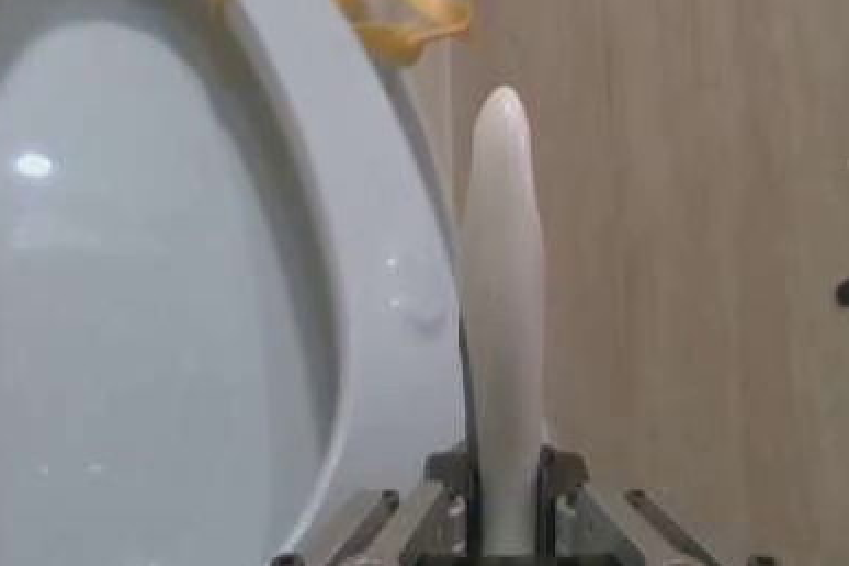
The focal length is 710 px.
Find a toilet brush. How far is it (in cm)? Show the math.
Location: (503, 262)
Edge pixels: (464, 322), (546, 320)
Apparent size = sqrt((546 - 464)**2 + (322 - 320)**2) = 82 px
Actual size ~ 1.9 cm
Depth = focal length * actual size / apparent size = 710 * 1.9 / 82 = 16.5 cm
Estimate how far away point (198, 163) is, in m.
0.422
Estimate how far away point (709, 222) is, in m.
0.655
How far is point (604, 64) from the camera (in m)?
0.779
